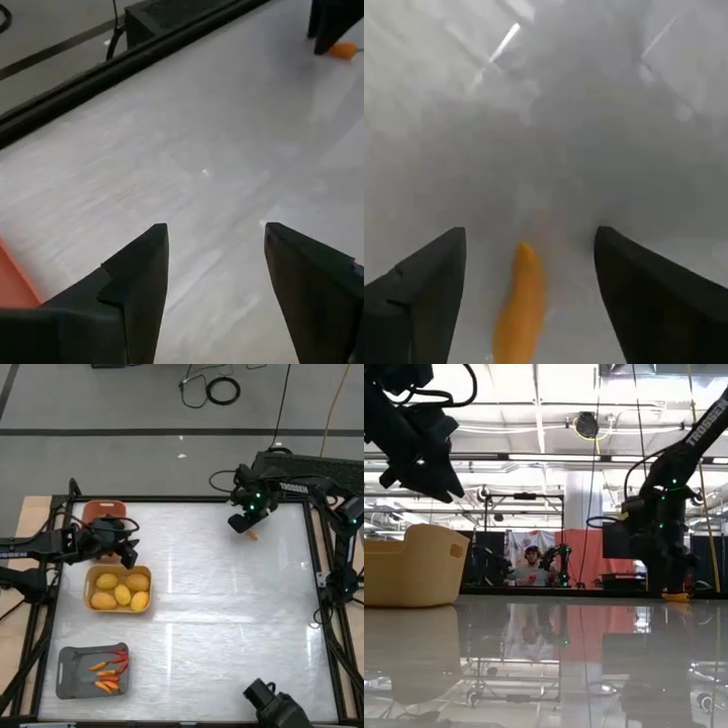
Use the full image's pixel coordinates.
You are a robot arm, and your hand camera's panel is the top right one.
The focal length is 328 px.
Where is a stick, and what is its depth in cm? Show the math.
Position in the image: (522, 301)
Edges: (505, 301), (546, 313)
Size in the image = √((546 − 505)² + (313 − 301)²) = 43 px
True size ≈ 1.5 cm
Distance from the camera = focal length × true size / size in the image = 328 × 1.5 / 43 = 11.4 cm
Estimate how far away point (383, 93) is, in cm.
9.5
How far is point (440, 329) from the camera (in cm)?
7.7
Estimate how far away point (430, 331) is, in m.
0.069
